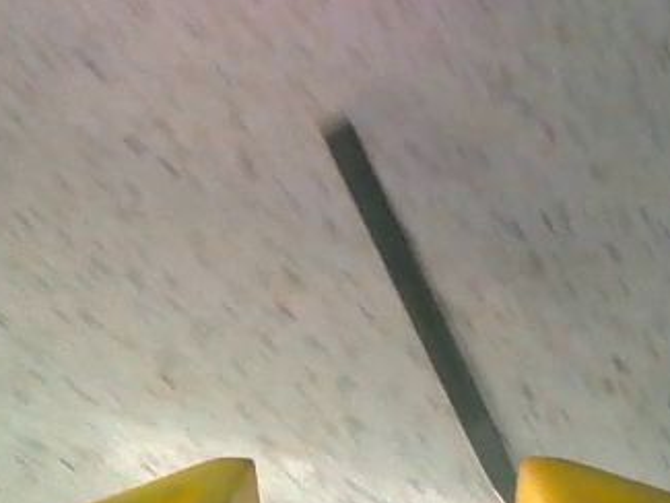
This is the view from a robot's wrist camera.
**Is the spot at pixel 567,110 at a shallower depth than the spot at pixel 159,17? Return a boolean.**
True

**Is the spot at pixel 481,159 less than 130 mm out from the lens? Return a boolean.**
False

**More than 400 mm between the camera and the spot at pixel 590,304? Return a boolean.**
False

